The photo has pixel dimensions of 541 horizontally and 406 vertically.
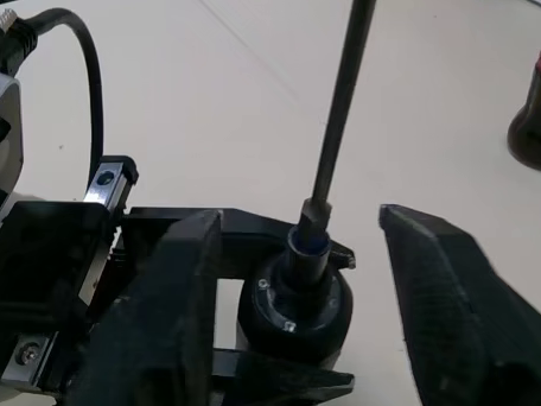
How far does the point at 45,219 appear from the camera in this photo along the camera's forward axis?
0.14m

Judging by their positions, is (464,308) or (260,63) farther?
(260,63)

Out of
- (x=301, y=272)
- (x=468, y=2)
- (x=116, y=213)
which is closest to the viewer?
(x=301, y=272)

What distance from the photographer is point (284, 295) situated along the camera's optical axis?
13.0 centimetres

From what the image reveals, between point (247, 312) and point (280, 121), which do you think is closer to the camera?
point (247, 312)

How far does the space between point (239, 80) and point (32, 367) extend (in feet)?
1.27

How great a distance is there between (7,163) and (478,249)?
0.378ft

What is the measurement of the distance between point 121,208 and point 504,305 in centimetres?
12.7

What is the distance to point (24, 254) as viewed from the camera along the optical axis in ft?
0.43

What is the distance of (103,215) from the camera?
0.14 meters

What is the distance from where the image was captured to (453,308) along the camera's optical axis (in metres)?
0.07

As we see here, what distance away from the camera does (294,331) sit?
128mm

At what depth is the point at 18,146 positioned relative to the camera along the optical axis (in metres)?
0.12

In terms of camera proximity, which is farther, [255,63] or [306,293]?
[255,63]

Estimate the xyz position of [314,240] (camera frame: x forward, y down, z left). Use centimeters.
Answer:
(11.3, 0.9, -1.1)

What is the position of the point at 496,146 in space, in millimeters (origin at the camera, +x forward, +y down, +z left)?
(397, -48, -190)

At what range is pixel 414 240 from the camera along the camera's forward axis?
0.295ft

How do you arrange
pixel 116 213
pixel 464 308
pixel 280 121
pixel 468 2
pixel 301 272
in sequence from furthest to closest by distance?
pixel 468 2 > pixel 280 121 > pixel 116 213 > pixel 301 272 > pixel 464 308

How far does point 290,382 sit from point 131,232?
0.236 feet

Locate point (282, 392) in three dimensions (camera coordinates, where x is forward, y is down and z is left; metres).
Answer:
(0.121, 0.048, -0.003)

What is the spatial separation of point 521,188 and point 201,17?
0.40 meters

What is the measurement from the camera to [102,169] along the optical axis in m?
0.16
